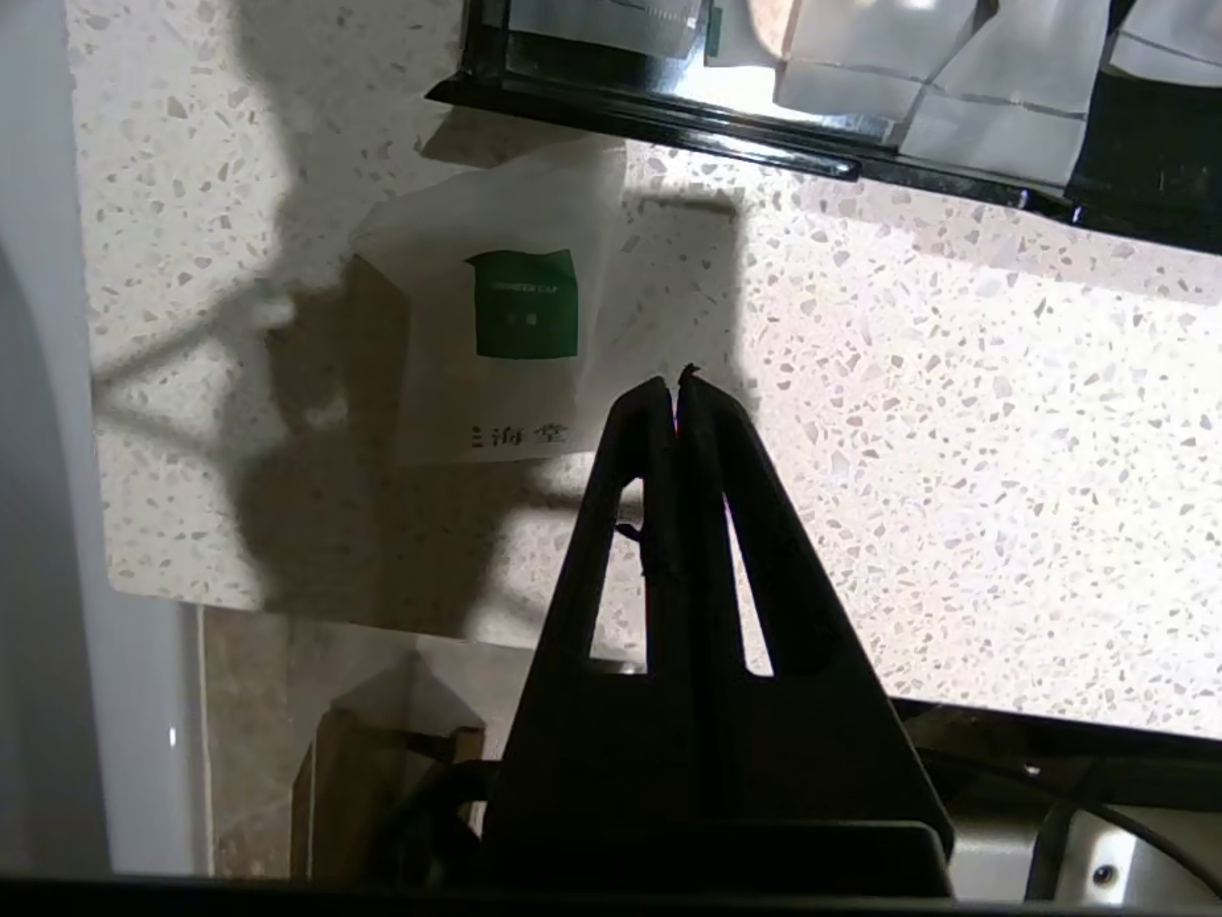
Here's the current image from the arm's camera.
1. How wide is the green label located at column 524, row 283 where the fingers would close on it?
2.6 centimeters
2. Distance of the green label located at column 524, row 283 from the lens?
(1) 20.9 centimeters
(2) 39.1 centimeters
1
